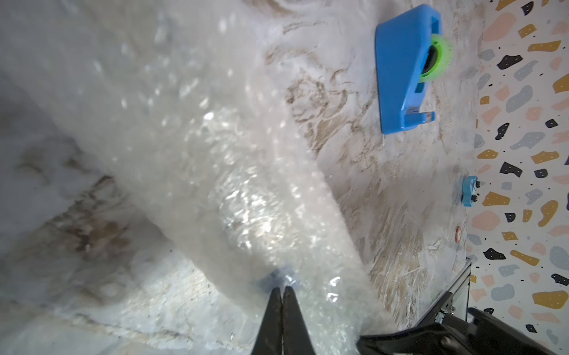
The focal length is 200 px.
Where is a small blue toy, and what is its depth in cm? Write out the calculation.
Location: (471, 184)
Opposite edges: (469, 206), (471, 175)
Apparent size = sqrt((471 - 469)**2 + (206 - 175)**2) = 31 px
Physical size ~ 7.2 cm
Depth = focal length * physical size / apparent size = 200 * 7.2 / 31 = 46.5 cm
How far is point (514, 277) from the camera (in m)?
0.548
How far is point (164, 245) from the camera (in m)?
0.118
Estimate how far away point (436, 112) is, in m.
0.364
